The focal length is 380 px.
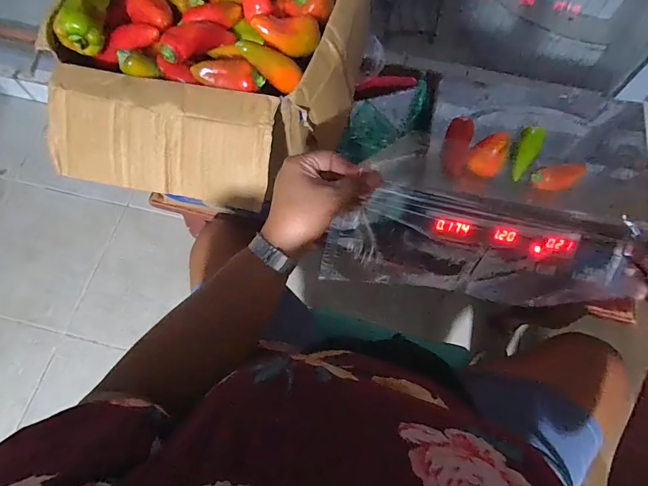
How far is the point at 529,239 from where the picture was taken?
59.4cm

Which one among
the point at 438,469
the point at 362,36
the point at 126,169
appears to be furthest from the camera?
the point at 362,36

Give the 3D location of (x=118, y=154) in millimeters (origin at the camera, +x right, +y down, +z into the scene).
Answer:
(-224, -97, 415)

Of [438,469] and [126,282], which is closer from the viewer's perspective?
[438,469]

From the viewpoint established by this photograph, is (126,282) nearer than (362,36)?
No

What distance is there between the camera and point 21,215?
3.817 ft

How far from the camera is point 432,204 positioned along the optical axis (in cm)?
60.5

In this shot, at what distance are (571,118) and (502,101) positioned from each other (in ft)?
0.375

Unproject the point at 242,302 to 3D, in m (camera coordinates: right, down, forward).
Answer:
(-0.072, 0.053, 0.336)

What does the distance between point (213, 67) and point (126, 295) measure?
0.998 meters

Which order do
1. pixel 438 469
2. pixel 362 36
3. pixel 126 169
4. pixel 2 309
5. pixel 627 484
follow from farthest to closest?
1. pixel 2 309
2. pixel 362 36
3. pixel 126 169
4. pixel 627 484
5. pixel 438 469

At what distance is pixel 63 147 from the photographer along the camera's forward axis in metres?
0.423

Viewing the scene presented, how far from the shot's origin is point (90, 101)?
0.403 metres

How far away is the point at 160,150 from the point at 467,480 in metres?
0.399

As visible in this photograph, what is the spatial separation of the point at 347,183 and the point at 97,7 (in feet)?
1.135

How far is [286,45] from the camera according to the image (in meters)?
0.394

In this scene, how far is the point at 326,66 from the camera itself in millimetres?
436

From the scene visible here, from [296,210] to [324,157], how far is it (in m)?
0.063

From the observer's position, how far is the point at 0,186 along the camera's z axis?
3.902 feet

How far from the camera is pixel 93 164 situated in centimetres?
43.1

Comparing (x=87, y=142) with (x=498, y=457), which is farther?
(x=87, y=142)

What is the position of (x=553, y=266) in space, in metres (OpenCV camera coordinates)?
(0.367, 0.037, 0.595)

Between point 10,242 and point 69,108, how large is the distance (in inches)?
38.61
